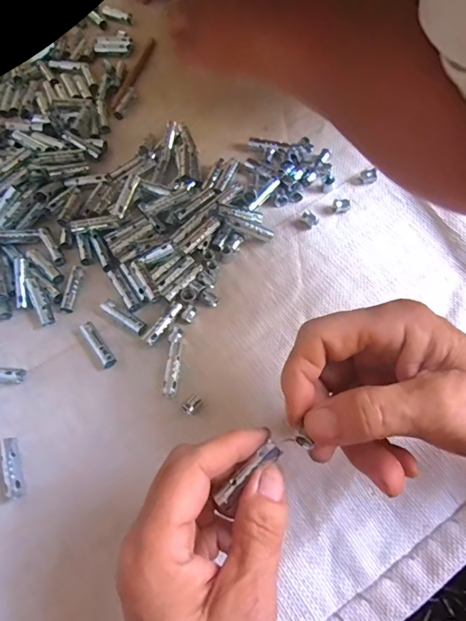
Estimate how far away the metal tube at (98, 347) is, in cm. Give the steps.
Opposite edges: (83, 324), (112, 367)
Real size ~ 3.8 cm
Apparent size = sqrt((112 - 83)**2 + (367 - 324)**2) = 52 px
Focal length ~ 420 px
Distance = focal length * real size / apparent size = 420 * 3.8 / 52 = 30.7 cm
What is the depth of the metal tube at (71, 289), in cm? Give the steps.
Opposite edges: (79, 265), (65, 312)
Real size ~ 3.8 cm
Apparent size = sqrt((79 - 65)**2 + (312 - 265)**2) = 49 px
Distance = focal length * real size / apparent size = 420 * 3.8 / 49 = 32.6 cm
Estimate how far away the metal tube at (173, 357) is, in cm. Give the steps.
Opposite edges: (177, 326), (169, 397)
Real size ~ 5.0 cm
Apparent size = sqrt((177 - 169)**2 + (397 - 326)**2) = 71 px
Distance = focal length * real size / apparent size = 420 * 5.0 / 71 = 29.6 cm
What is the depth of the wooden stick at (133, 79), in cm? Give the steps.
Opposite edges: (155, 40), (111, 110)
Real size ~ 8.7 cm
Apparent size = sqrt((155 - 111)**2 + (110 - 40)**2) = 83 px
Distance = focal length * real size / apparent size = 420 * 8.7 / 83 = 44.0 cm
